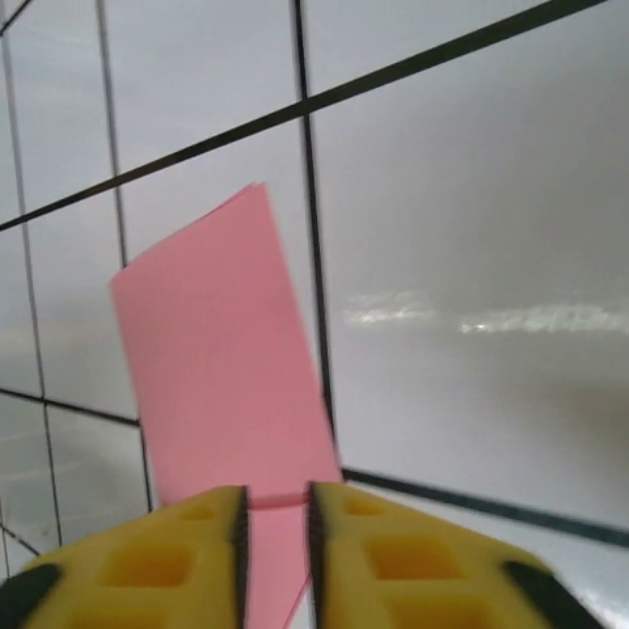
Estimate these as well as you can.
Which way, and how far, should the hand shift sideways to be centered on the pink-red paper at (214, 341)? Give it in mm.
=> left 21 millimetres
